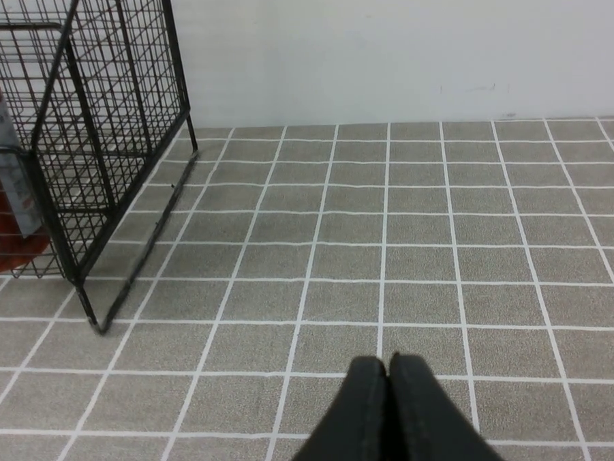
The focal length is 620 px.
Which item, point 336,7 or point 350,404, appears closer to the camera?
point 350,404

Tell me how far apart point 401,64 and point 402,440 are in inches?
19.76

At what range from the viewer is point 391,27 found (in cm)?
53.5

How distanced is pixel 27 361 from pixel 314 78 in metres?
0.338

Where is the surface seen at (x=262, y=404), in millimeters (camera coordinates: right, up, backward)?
(-22, -87, -312)

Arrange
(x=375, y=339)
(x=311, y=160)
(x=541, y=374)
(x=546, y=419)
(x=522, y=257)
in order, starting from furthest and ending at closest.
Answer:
1. (x=311, y=160)
2. (x=522, y=257)
3. (x=375, y=339)
4. (x=541, y=374)
5. (x=546, y=419)

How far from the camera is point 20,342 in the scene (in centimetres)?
36.6

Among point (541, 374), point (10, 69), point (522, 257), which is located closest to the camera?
point (541, 374)

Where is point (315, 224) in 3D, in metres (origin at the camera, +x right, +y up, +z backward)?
(0.006, 0.005, -0.446)

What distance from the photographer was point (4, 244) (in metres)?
0.368

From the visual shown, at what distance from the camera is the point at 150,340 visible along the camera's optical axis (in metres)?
0.359

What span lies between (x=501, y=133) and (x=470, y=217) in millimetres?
146

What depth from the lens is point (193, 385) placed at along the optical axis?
32.7 centimetres

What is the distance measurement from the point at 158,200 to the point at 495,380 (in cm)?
29.1

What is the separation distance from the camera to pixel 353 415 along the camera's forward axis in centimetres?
9.0

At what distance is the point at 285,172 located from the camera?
512mm

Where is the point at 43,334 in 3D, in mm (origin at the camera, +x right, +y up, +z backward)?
(-150, -60, -370)

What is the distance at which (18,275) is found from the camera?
38.2 centimetres

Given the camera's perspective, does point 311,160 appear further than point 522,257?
Yes

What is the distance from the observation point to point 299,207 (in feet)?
1.527

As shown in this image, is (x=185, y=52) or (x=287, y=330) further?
(x=185, y=52)

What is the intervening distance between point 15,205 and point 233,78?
0.262 meters

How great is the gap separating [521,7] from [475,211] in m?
0.199
